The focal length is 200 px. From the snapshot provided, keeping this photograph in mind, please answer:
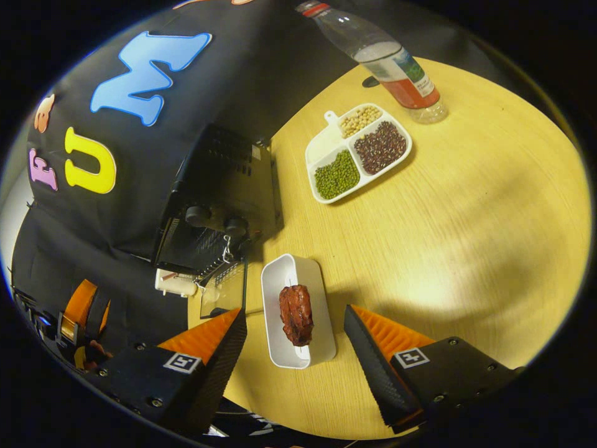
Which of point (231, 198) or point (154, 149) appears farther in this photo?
point (154, 149)

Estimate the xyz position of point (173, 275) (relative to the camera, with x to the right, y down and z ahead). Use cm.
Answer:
(-39.1, 18.2, 51.5)

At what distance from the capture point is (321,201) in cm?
25.7

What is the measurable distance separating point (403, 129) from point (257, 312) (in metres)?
0.39

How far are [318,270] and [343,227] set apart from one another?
6.8cm

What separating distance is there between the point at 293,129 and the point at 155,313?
1283mm

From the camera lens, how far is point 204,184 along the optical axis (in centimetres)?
24.6

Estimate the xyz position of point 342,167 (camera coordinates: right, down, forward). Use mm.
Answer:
(61, -88, 257)

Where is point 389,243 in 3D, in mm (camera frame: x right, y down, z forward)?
(96, 23, 191)

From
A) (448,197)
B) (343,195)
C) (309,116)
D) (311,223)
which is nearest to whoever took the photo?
(448,197)

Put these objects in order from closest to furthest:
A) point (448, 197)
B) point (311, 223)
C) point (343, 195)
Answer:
1. point (448, 197)
2. point (343, 195)
3. point (311, 223)

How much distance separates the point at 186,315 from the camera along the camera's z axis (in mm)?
939

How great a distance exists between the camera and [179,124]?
0.39 metres

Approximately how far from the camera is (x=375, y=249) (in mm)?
201

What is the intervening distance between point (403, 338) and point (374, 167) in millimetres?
206

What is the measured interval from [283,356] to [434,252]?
8.69 inches

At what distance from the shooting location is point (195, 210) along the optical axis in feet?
0.80

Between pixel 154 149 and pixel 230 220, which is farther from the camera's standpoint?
pixel 154 149

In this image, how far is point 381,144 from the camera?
0.716 feet

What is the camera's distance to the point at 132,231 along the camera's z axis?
668 mm

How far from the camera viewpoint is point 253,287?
34.6 centimetres

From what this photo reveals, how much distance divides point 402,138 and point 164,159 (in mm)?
603

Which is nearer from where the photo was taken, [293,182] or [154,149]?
[293,182]
